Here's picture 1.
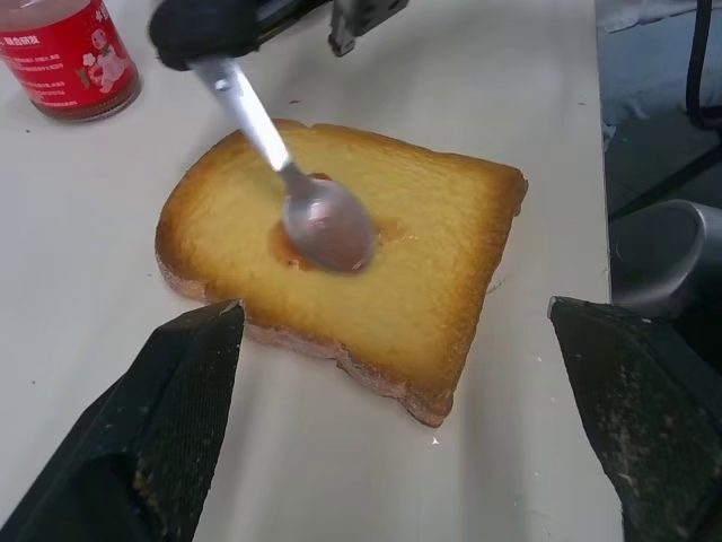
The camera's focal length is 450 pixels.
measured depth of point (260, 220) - 6.7 inches
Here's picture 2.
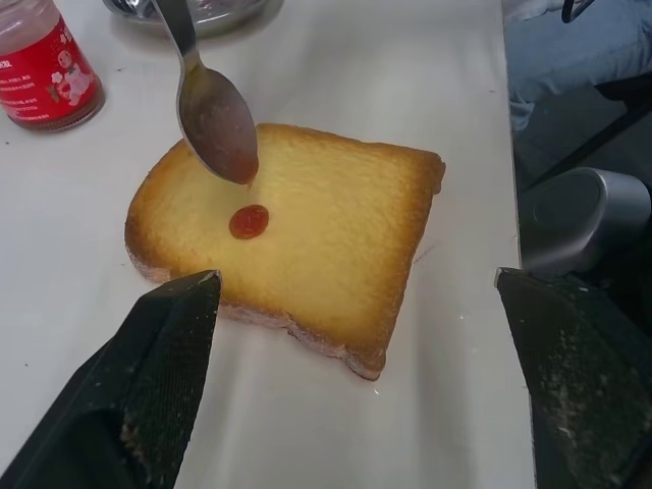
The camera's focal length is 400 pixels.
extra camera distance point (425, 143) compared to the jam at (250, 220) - 1.9 inches
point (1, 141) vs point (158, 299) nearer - point (158, 299)
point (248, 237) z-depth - 6.7 inches
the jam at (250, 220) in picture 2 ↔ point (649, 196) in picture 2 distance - 13.1 inches
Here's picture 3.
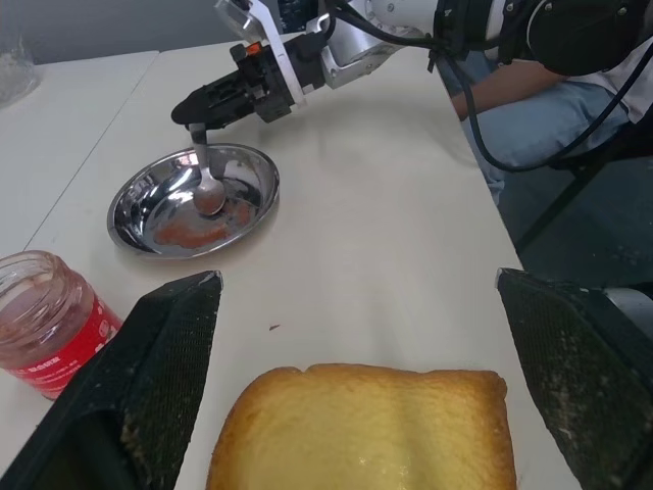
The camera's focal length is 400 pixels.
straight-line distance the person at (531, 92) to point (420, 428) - 33.9 inches
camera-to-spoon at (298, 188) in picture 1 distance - 6.2 inches
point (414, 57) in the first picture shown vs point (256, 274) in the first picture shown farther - point (414, 57) in the first picture shown
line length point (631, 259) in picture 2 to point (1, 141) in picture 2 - 17.6 inches
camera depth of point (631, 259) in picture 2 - 12.1 inches
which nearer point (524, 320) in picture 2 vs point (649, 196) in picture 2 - point (524, 320) in picture 2
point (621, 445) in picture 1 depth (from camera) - 3.0 inches
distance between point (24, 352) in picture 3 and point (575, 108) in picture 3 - 39.2 inches
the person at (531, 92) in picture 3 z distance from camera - 32.9 inches
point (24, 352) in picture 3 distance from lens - 7.7 inches
